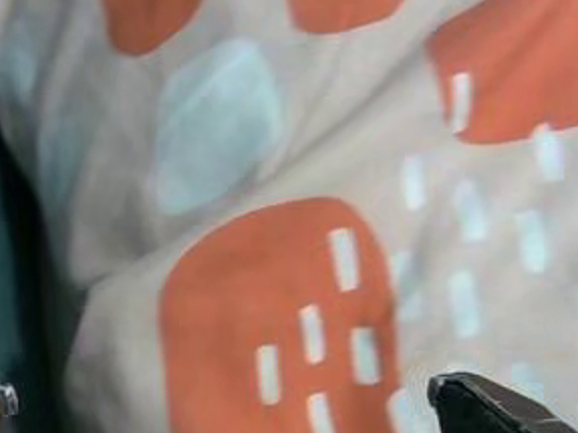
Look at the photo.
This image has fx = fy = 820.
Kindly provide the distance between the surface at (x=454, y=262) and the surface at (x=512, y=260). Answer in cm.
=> 1.5 cm
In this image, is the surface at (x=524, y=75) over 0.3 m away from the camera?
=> no
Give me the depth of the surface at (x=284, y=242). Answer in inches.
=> 8.9 in
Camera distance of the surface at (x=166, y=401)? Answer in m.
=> 0.214 m
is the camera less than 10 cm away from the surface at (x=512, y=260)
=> no
